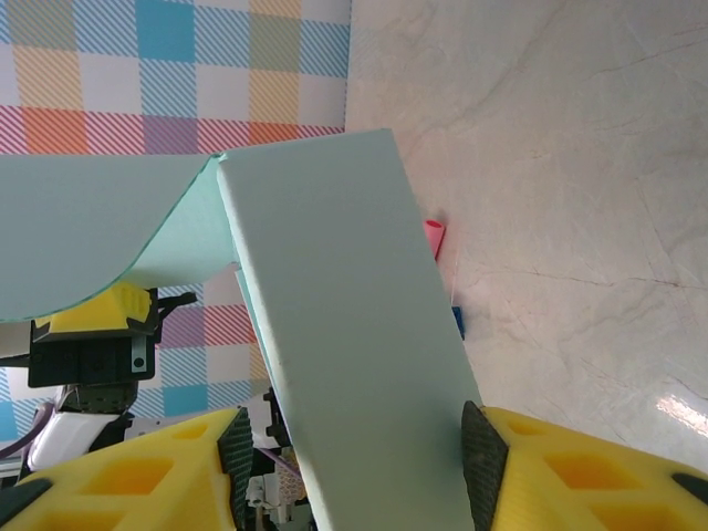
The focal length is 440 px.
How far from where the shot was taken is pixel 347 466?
0.09 m

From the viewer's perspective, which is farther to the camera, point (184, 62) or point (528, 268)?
point (184, 62)

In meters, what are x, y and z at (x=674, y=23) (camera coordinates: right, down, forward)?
(0.155, -0.116, 0.205)

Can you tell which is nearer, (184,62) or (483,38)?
(483,38)

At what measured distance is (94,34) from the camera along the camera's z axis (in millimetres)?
668

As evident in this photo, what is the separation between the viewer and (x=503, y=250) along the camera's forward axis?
337 millimetres

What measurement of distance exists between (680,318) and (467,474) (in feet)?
0.59

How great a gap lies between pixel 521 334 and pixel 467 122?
0.623ft

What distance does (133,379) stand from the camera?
10.81 inches

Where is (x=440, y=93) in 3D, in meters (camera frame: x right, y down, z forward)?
(0.090, -0.171, 0.425)

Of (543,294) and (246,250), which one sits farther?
(543,294)

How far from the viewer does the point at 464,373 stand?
9.9cm

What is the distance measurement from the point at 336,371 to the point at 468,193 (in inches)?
12.70

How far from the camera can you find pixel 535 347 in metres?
0.30

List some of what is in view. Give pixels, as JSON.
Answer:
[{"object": "cube", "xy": [458, 322]}, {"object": "pink toy", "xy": [431, 237]}]

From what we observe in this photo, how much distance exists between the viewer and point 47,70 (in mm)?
664

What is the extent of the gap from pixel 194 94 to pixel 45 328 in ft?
2.02

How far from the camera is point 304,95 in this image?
2.553ft
